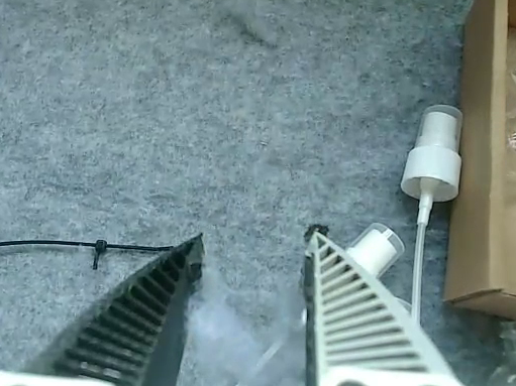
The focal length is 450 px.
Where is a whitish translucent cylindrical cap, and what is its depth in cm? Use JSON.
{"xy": [379, 247], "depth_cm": 18.9}
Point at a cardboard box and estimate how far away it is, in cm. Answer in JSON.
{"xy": [493, 260], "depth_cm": 15.8}
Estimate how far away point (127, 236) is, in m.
0.217
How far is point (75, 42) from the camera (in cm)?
25.9
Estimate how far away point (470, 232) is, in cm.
17.9
